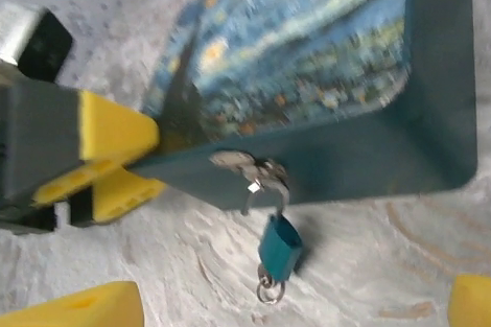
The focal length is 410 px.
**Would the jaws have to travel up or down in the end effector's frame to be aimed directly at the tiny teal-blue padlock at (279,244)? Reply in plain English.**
In the end effector's frame, pointing straight at the tiny teal-blue padlock at (279,244) requires the gripper to move down.

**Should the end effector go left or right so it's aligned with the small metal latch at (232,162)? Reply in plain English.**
To bring the tool in line with the small metal latch at (232,162), nudge it left.

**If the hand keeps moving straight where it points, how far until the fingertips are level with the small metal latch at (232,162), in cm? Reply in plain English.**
The remaining forward travel before the fingers are even with the small metal latch at (232,162) is 8.7 cm.

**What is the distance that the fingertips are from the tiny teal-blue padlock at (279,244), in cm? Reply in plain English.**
Straight-line range from the fingertips to the tiny teal-blue padlock at (279,244): 9.9 cm.

